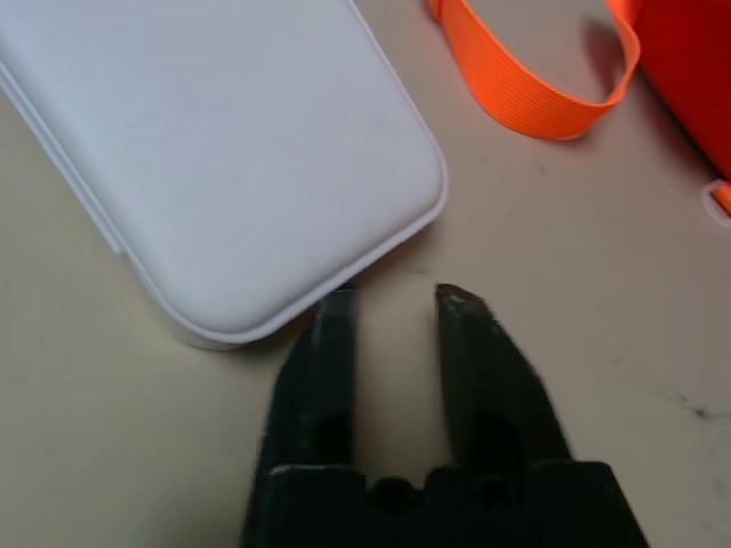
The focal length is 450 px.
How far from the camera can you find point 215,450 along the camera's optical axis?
10.6cm

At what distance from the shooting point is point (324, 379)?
88mm

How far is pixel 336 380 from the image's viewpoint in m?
0.09

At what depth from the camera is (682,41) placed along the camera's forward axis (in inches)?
8.07

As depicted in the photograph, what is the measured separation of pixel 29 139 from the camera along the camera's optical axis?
125mm

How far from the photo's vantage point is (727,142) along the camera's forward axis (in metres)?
0.20

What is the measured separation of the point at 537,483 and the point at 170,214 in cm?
9.1

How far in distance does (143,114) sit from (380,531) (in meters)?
0.10

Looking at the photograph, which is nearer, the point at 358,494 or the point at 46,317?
the point at 358,494

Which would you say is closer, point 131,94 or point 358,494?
point 358,494

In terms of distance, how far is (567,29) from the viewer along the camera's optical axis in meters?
0.23

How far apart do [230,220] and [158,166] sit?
22mm

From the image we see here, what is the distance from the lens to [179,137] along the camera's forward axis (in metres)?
0.11

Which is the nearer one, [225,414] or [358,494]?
[358,494]

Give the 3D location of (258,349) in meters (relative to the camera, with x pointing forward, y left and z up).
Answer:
(0.115, 0.025, -0.020)

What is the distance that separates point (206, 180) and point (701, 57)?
22.3cm

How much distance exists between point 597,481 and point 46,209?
13.8 centimetres

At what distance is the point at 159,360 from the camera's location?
0.11m

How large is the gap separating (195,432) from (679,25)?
25.8 centimetres

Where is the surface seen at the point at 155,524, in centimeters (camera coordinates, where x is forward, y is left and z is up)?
(9.7, 4.4, -5.5)

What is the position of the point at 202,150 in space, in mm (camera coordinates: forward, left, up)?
(108, 37, 30)
